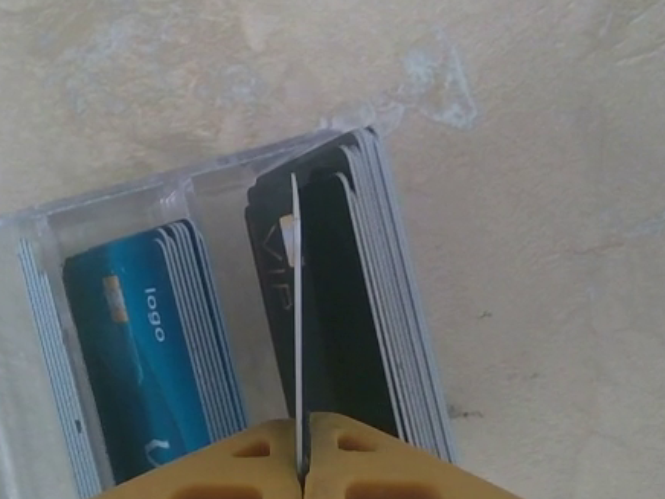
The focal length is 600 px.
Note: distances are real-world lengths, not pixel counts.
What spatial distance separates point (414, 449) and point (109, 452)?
0.274ft

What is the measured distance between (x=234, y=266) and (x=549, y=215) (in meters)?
0.10

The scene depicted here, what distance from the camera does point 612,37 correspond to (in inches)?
7.45

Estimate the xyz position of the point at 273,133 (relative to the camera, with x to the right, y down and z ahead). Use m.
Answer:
(-0.018, -0.035, 0.180)

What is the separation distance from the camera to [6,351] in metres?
0.17

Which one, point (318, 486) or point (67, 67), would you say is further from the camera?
point (67, 67)

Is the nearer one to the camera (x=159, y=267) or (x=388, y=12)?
(x=159, y=267)

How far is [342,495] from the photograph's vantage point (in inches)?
2.73

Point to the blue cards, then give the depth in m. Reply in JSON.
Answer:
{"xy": [147, 354], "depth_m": 0.130}

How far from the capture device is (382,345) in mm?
104

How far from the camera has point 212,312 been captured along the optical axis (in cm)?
12.0

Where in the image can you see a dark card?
[299, 325]

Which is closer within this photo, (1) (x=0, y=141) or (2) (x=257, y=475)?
(2) (x=257, y=475)

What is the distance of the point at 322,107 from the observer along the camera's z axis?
0.18m

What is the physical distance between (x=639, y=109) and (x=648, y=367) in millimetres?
81

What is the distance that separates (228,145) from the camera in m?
0.18

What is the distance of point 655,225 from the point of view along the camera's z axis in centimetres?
19.2

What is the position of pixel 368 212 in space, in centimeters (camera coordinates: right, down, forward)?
(0.6, -0.6, 10.4)

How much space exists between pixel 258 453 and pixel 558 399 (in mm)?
138
